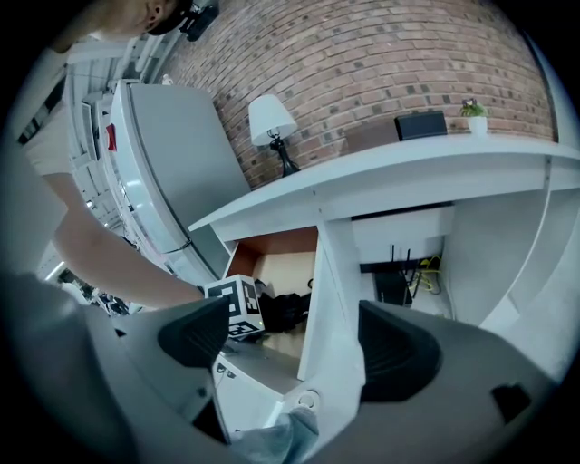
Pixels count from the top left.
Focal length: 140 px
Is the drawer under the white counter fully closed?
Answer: No, it's open.
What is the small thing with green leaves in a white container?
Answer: It is a small potted plant.
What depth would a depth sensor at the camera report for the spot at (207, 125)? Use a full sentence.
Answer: The spot at (207, 125) appears at a camera distance of 56.8 centimeters.
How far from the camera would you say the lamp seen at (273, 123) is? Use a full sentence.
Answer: The lamp seen at (273, 123) sits 44.5 centimeters from the camera.
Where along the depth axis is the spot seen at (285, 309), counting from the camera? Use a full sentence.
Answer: The camera sees the spot seen at (285, 309) at a depth of 27.5 centimeters.
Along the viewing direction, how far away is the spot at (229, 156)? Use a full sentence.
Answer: The spot at (229, 156) lies at roughly 70.2 centimeters from the camera.
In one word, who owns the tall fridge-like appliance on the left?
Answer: Unknown
